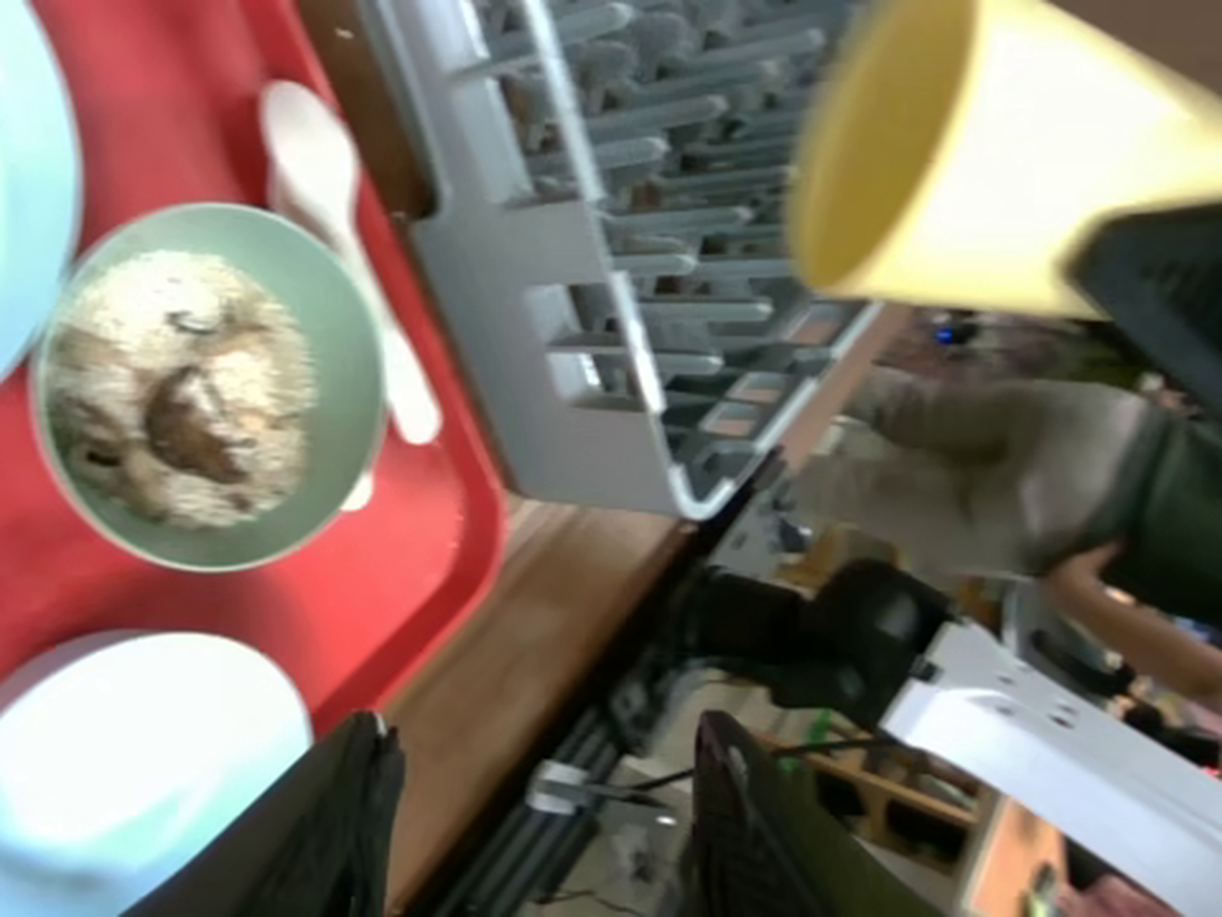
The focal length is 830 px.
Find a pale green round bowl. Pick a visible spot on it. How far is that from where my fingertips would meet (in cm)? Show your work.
Where the fingertips would meet: at (537, 753), depth ~ 9.5 cm
Pale green round bowl: at (225, 230), depth ~ 27.7 cm
Forward = object depth - fingertip depth = 27.7 - 9.5 = 18.2 cm
Right of the fingertips ~ -10.7 cm
Down from the fingertips ~ -11.1 cm
Straight-line distance = sqrt(forward**2 + right**2 + down**2) = sqrt(18.2**2 + (-10.7)**2 + (-11.1)**2) = 23.9 cm
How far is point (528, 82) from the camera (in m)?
0.31
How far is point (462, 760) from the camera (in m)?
0.44
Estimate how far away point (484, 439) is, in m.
0.42
